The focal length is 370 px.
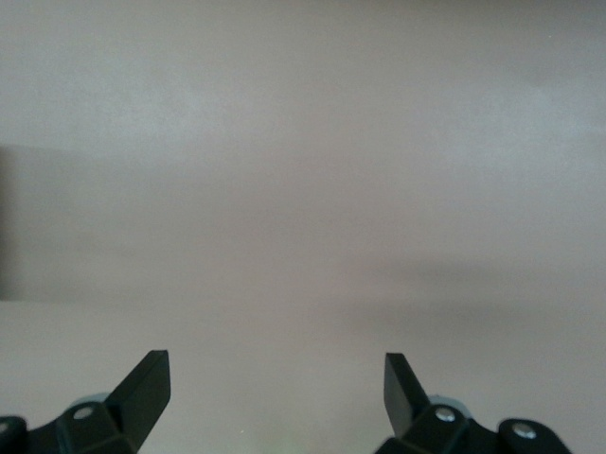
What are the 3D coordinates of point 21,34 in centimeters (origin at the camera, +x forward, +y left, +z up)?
(54.6, 42.6, 29.1)

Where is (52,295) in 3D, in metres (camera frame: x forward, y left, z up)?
(0.606, 0.422, -0.112)

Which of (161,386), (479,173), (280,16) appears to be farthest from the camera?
(479,173)

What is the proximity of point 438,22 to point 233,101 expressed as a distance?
1.092 feet

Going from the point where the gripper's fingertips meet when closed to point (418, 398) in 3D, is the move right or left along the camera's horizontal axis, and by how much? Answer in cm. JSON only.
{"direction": "right", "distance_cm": 4.6}

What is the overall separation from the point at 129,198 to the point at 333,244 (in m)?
0.336

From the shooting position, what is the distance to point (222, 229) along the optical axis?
0.591 meters

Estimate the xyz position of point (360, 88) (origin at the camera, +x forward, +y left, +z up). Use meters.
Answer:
(0.560, -0.084, 0.215)

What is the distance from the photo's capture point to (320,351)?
62.3 cm

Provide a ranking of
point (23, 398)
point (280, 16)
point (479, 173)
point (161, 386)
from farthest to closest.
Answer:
point (23, 398) → point (479, 173) → point (280, 16) → point (161, 386)

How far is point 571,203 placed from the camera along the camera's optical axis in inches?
23.16

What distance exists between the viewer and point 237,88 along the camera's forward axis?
1.836 feet

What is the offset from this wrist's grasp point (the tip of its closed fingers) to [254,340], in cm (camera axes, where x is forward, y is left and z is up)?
(45.6, 7.6, -12.9)

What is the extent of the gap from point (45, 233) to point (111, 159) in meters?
0.165

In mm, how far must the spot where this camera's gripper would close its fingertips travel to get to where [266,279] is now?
444

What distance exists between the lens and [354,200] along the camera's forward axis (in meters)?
0.586

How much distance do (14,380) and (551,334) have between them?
0.926 m

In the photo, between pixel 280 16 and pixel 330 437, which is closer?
pixel 280 16

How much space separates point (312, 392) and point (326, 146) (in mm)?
420

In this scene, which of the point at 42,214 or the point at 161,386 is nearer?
the point at 161,386

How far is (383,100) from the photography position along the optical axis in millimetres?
563

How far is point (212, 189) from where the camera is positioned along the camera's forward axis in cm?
58.2

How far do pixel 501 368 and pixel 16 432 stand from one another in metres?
0.702

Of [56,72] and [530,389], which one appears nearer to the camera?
[56,72]

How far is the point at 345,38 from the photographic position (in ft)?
1.803

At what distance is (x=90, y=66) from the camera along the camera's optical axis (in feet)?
1.817

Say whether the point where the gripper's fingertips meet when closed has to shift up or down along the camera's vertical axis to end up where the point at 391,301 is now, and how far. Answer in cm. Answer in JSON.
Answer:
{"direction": "down", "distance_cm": 6.2}
